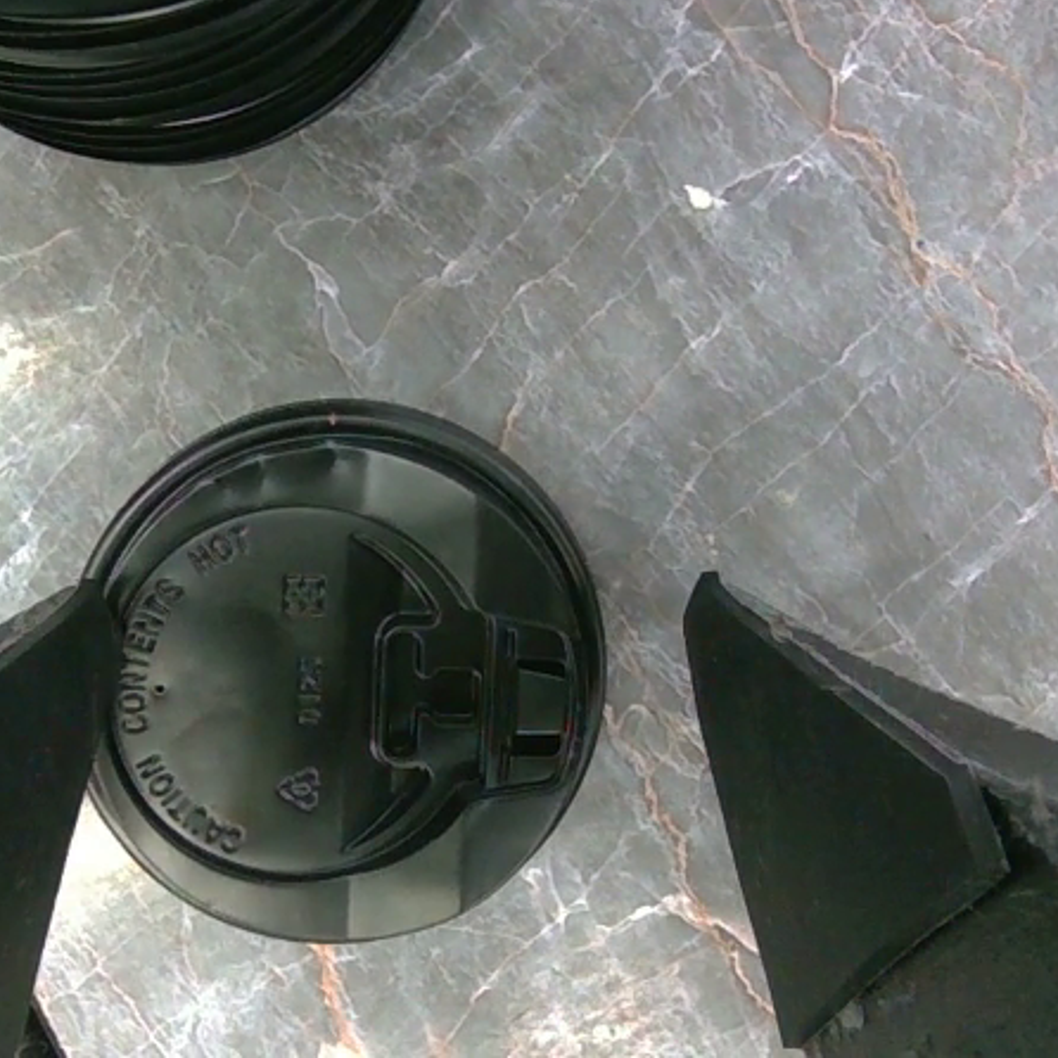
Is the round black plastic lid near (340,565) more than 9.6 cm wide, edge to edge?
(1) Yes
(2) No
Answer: 2
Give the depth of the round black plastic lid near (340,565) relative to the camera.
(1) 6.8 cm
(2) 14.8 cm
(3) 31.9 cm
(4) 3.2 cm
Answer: 2
